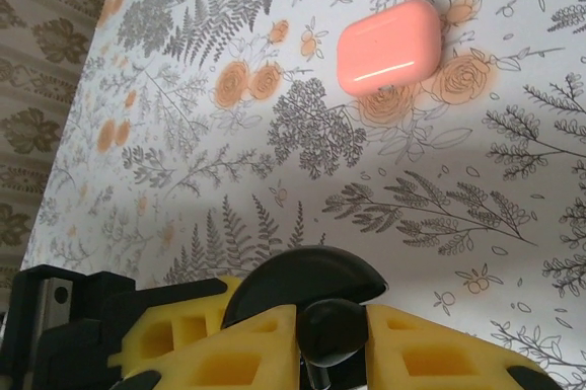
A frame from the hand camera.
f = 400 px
### Before grasping, the arm should get the small salmon-pink case seen at (388, 50) into the image centre. Should the camera yaw left or right?
Options: left | right
right

### With x increasing rightward, is the step dx from the small salmon-pink case seen at (388, 50) to the image centre positive?
Options: no | yes
no

